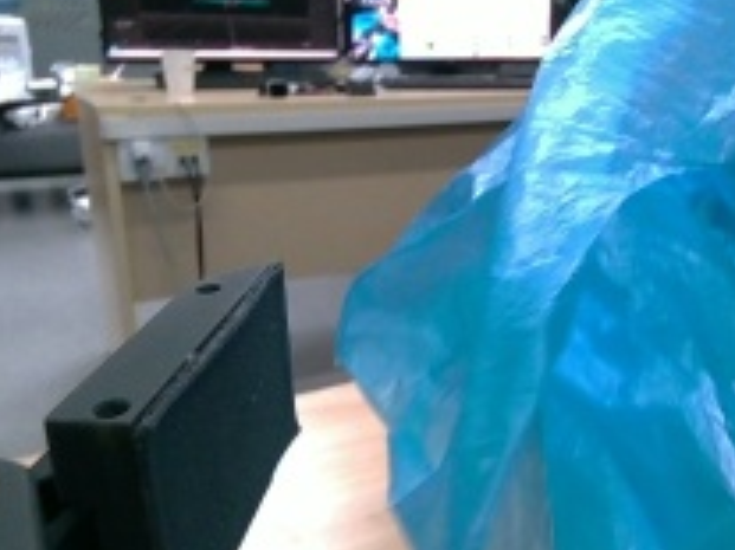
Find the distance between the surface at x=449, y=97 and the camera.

It's roughly 1.932 m from the lens.

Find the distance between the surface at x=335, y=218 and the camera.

It's roughly 1.867 m from the lens.

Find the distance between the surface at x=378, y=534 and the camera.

It's roughly 0.465 m from the lens.

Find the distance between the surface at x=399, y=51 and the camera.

It's roughly 2.247 m from the lens.

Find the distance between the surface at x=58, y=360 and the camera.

It's roughly 2.299 m from the lens.

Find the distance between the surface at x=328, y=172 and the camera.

It's roughly 1.820 m from the lens.

